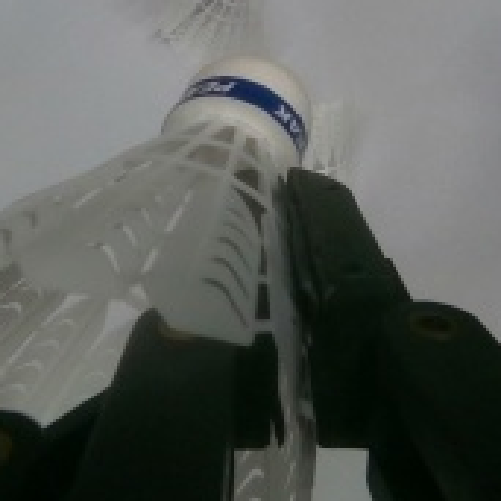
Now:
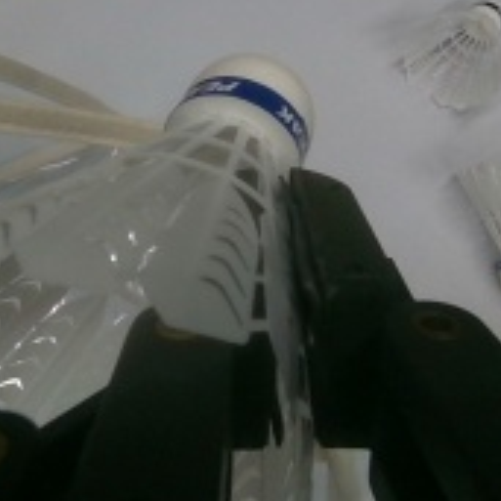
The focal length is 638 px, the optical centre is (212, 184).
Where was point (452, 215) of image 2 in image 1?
hidden
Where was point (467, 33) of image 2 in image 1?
out of view
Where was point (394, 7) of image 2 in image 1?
out of view
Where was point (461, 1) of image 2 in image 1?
out of view
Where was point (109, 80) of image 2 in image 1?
out of view
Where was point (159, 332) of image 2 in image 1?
on the gripper
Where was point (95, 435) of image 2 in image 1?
on the gripper
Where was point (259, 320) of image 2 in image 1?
on the gripper
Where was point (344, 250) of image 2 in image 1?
on the gripper
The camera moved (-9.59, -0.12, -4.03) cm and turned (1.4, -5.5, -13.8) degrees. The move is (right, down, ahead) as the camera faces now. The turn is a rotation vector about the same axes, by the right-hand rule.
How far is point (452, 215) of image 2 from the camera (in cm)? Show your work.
In image 1: hidden, so can't triangulate
Depth: about 38.6 cm
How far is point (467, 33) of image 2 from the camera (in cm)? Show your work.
In image 1: out of view, so can't triangulate
Depth: about 42.1 cm
